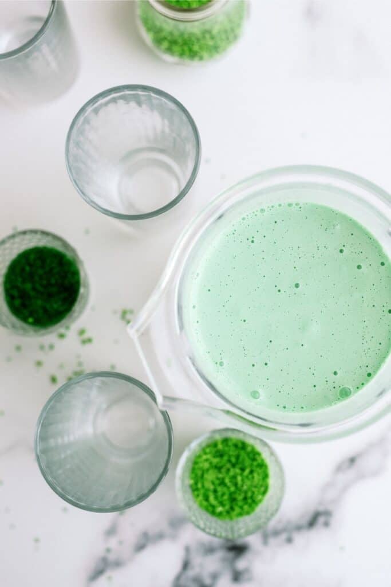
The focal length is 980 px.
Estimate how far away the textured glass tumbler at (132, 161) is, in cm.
61.1
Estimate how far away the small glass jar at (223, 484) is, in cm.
62.1
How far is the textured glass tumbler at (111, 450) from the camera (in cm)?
62.2
